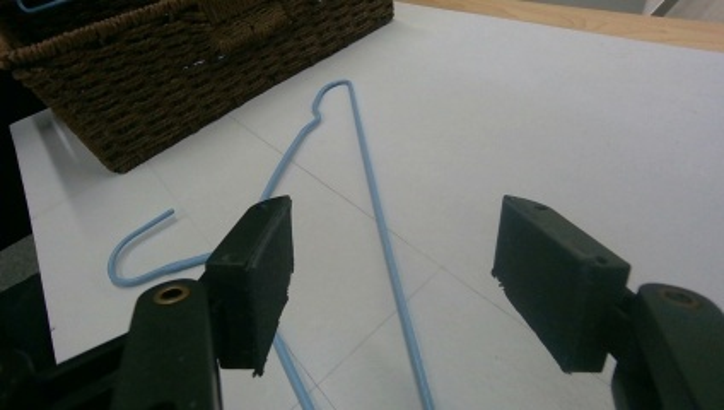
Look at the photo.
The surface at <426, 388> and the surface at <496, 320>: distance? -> about 49 millimeters
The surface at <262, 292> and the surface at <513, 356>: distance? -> about 144 millimeters
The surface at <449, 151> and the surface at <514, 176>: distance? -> about 52 millimeters
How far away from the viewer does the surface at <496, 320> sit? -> about 186 millimeters
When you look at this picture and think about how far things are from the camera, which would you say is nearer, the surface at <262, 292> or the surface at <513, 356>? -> the surface at <262, 292>
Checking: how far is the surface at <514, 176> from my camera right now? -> about 250 millimeters
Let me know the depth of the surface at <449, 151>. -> about 280 millimeters
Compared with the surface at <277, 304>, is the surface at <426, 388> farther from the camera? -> yes
